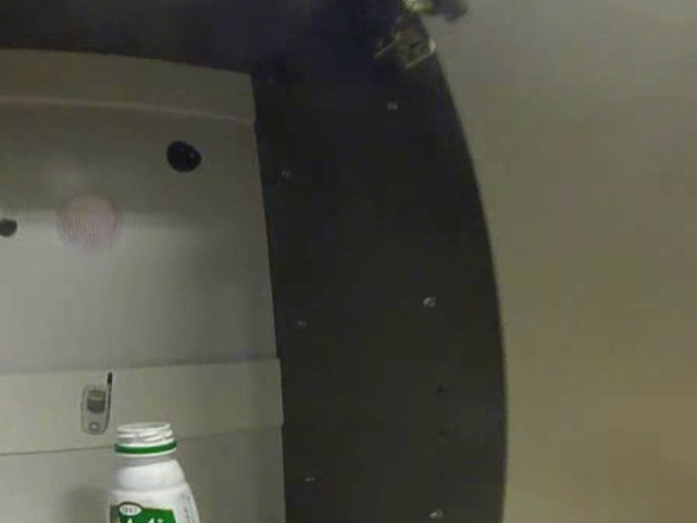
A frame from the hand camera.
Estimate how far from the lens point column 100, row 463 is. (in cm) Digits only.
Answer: 33.6
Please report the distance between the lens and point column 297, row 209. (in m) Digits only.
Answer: 0.446
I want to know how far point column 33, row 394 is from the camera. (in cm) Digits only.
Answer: 31.8
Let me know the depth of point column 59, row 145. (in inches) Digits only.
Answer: 15.3
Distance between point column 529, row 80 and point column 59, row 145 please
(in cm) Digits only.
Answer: 38.6
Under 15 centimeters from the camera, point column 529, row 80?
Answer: no
